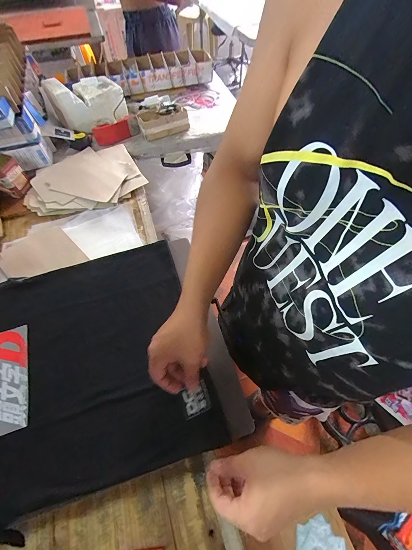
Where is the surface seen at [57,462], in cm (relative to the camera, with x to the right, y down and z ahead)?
(-21.0, 26.5, 34.2)

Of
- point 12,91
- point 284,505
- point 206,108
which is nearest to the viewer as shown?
point 284,505

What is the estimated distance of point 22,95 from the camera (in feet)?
2.503

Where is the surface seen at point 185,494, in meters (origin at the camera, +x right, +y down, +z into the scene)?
(-0.037, 0.388, 0.430)

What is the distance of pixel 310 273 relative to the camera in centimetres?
25.0

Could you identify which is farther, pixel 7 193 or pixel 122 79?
pixel 122 79

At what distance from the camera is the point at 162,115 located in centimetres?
87.5

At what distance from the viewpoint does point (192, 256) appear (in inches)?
13.22

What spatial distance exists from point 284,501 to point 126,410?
24.1 centimetres

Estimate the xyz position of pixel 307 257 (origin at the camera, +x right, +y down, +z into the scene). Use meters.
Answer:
(0.105, -0.018, 0.249)

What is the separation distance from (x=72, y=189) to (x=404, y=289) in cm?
86.5

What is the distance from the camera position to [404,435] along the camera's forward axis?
0.264 meters

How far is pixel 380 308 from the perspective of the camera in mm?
183

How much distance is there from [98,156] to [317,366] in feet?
3.082

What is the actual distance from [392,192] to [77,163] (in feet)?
3.057

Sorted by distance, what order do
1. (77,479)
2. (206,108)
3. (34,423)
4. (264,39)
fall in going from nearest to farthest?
(264,39) < (77,479) < (34,423) < (206,108)

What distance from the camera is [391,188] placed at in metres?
0.155

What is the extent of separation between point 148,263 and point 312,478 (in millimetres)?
410

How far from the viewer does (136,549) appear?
1.286ft

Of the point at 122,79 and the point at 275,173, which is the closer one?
the point at 275,173

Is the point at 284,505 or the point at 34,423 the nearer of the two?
the point at 284,505

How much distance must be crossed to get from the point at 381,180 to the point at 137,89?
1.249 m

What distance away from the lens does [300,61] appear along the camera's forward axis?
199mm
